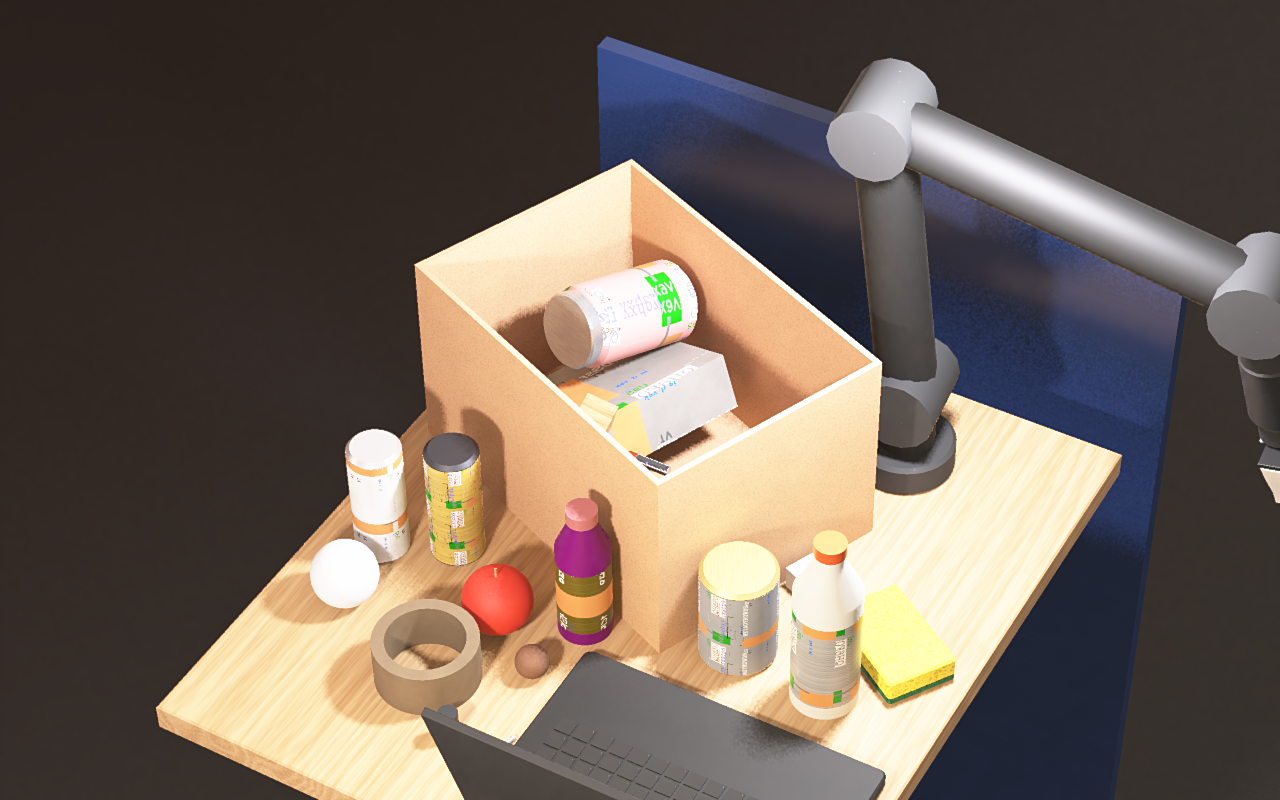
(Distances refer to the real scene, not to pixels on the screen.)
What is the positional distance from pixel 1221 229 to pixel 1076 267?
5.568 ft

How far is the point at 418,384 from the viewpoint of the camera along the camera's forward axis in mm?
4418

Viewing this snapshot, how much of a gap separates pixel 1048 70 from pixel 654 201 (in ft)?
6.814

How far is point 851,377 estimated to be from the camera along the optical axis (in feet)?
9.124

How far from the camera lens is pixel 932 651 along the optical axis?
2.793 m

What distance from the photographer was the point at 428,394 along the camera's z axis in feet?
9.887

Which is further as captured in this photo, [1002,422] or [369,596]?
[1002,422]

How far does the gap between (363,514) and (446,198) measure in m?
1.900

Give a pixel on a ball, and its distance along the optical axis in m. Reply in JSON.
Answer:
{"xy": [344, 573], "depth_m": 2.834}

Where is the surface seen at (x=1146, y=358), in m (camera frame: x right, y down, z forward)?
(0.507, -0.042, 3.048)

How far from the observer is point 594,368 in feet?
9.895

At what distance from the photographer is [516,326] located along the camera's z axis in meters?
3.041

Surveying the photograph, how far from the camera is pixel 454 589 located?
2.895 m

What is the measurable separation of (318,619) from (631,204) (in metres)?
0.529

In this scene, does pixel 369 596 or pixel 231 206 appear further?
pixel 231 206

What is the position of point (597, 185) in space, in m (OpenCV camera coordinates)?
(-0.042, -0.211, 2.999)

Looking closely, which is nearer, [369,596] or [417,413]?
[369,596]

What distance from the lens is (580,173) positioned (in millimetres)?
4769
